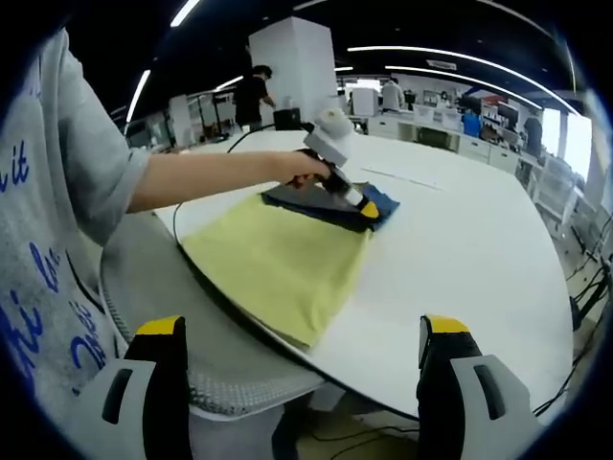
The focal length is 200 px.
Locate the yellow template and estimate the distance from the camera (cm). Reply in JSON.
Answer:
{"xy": [278, 264], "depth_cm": 33.5}

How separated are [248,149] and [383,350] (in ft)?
3.75

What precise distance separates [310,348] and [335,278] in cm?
11.4

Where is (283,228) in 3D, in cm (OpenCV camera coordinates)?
(-3.8, -0.5, 41.4)

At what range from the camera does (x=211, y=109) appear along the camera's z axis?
16.613 ft

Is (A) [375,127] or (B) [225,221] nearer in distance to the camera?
(B) [225,221]

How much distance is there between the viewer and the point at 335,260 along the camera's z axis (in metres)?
0.33

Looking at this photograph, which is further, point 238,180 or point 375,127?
point 375,127

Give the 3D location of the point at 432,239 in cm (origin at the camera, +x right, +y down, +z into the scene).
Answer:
(25.3, 1.6, 33.8)

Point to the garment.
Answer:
[330, 202]

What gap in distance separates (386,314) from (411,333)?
4.4 cm

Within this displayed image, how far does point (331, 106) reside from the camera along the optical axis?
243.5cm

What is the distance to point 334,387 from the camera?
177mm

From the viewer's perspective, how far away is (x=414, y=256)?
31.1cm

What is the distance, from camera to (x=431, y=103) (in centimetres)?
444.4

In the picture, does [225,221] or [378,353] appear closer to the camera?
[378,353]

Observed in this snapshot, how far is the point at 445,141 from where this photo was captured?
2373mm

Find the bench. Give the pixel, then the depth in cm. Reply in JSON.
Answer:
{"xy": [460, 259], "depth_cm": 28.4}

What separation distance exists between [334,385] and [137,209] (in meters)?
0.33

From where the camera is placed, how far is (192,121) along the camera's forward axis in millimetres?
4891
